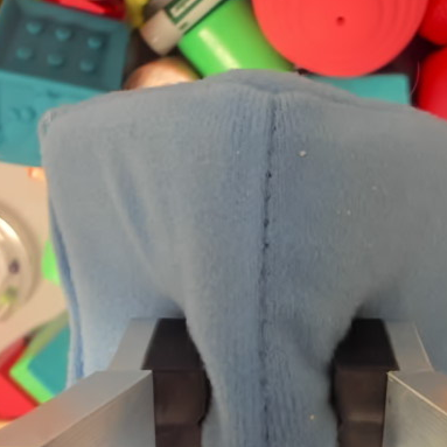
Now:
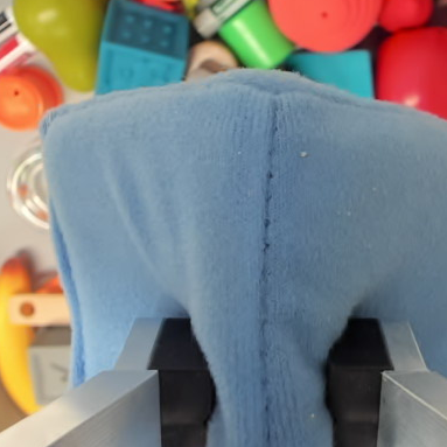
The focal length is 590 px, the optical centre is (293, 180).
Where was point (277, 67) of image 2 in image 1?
hidden
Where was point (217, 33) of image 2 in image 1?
[176, 47]
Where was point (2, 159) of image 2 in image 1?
out of view
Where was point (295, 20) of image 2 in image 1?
[293, 29]
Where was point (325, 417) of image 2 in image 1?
moved
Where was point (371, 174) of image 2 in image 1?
moved
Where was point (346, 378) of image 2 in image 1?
moved
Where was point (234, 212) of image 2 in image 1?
moved
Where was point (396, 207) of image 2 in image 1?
moved
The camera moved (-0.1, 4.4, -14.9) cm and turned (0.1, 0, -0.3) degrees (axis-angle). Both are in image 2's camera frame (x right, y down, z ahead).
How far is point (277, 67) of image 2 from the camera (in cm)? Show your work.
In image 1: hidden, so can't triangulate
Depth by eye ≈ 44.3 cm
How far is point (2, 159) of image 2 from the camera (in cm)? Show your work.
In image 1: out of view, so can't triangulate
Depth by eye ≈ 50.0 cm
